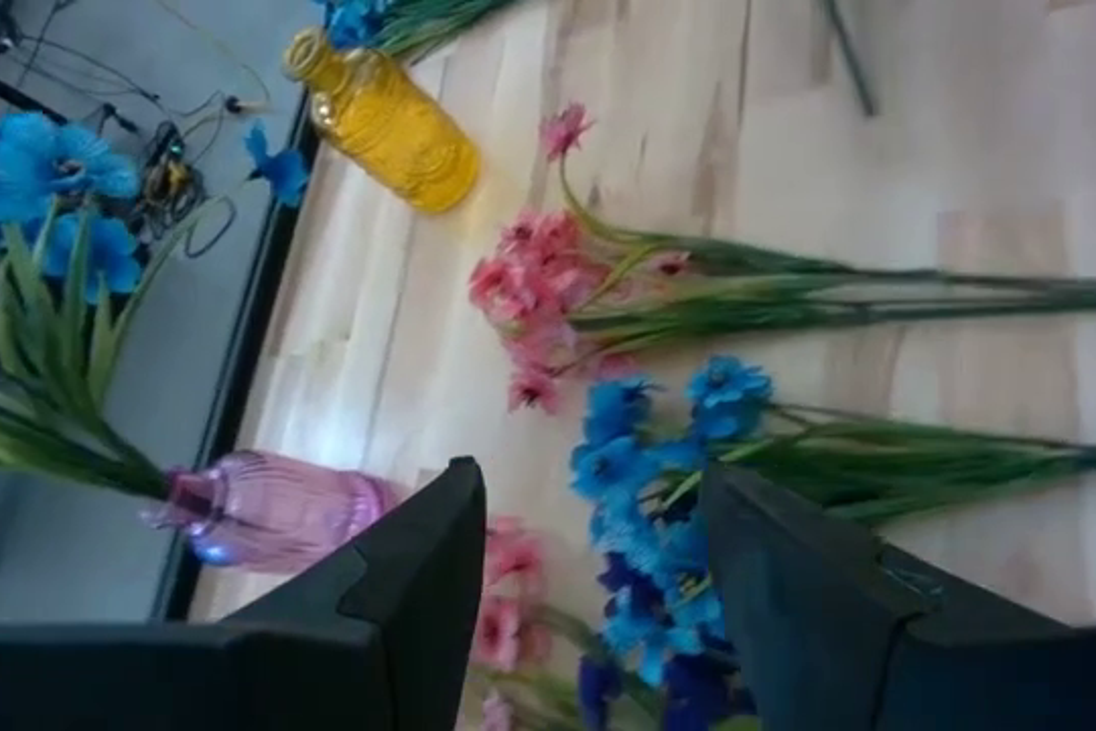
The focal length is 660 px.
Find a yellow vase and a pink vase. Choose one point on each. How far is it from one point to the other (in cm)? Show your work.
Yellow vase: at (382, 122), depth: about 38.8 cm
Pink vase: at (266, 510), depth: about 32.2 cm
Offset in the image plane: about 21.9 cm
Depth offset = 38.8 - 32.2 = 6.6 cm
Distance = sqrt(offset in the image plane^2 + depth offset^2) = sqrt(21.9^2 + 6.6^2) = 22.9 cm
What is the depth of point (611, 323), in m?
0.323
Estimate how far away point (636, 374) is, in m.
0.329
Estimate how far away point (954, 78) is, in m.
0.295
